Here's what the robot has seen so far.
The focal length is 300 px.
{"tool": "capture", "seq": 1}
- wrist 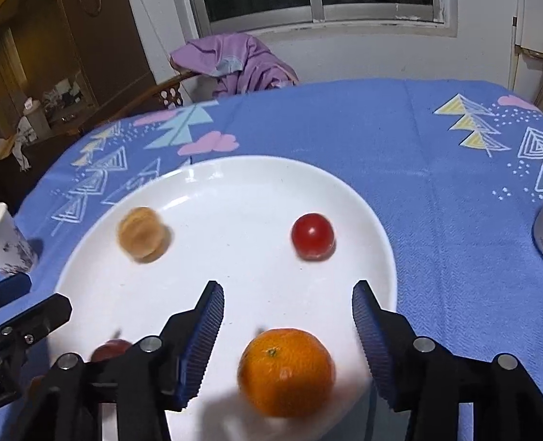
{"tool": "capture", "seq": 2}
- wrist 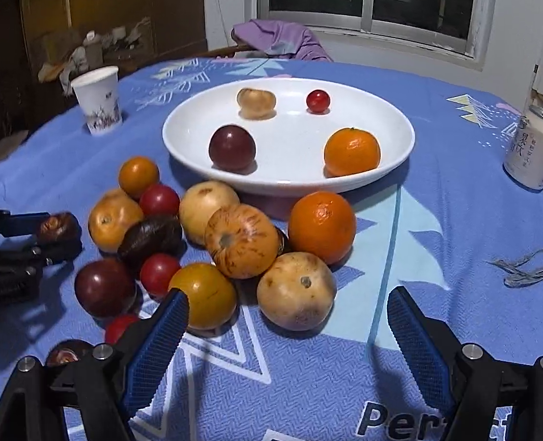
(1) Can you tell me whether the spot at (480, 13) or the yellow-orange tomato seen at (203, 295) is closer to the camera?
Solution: The yellow-orange tomato seen at (203, 295)
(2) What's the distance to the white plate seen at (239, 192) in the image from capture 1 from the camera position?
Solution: ~27.0 centimeters
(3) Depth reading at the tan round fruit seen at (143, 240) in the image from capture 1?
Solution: ~22.2 centimeters
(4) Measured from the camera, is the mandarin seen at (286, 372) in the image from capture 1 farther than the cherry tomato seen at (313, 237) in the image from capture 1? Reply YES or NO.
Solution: NO
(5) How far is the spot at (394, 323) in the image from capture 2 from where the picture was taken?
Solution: ~10.4 centimeters
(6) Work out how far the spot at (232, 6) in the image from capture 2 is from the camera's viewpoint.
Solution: ~119.8 centimeters
